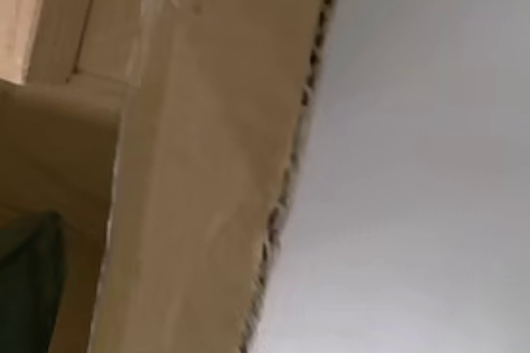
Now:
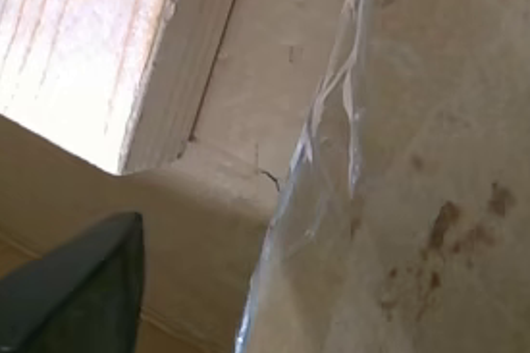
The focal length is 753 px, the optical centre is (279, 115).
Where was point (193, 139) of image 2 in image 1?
[78, 70]
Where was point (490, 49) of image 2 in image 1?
out of view
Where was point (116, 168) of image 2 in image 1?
[21, 79]
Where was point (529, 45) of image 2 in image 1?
out of view
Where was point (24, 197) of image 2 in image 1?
out of view
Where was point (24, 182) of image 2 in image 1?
out of view
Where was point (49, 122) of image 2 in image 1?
out of view
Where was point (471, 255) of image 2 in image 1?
out of view
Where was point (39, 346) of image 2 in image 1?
on the gripper
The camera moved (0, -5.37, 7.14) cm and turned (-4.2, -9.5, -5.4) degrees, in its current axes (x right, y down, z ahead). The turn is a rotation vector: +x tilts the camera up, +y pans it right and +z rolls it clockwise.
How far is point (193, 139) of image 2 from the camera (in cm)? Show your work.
Match in image 1: (78, 70)
Lens distortion: small
Without the rotation = (78, 70) rotated by (4.2, 9.5, 5.4) degrees = (214, 4)
Disparity in y = 4 - 139 = -135 px
Pixels from centre = 4 - 115 = -111 px
Depth = (focal length * move down - pixels from centre * move ahead) / disparity = (753 * (-5.37) - (-111) * 7.14) / (-135) = (-4043.61 - (-792.54)) / (-135) = -3251.07 / (-135) = 24.1 cm
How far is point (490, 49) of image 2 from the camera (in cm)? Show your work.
Match in image 1: out of view, so can't triangulate
Depth ≈ 7.1 cm
